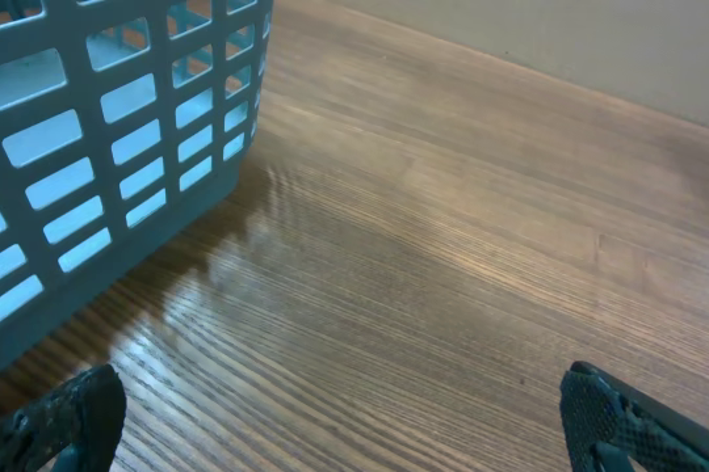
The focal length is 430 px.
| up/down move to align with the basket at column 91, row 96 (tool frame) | 5.1 centimetres up |
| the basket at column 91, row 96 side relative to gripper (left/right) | left |
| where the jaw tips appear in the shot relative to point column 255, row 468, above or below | above |
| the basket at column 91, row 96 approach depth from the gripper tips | 8.9 centimetres |
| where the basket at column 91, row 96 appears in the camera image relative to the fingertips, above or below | above |
